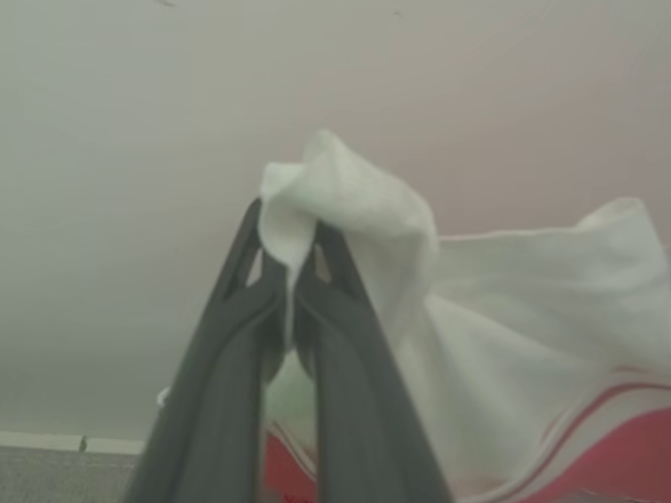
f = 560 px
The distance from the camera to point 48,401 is 0.41 meters.
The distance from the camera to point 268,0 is 0.29 meters.
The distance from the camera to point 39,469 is 0.24 meters.
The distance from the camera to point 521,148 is 0.35 meters.
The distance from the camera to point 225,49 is 0.31 meters.
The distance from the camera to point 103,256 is 0.36 meters.
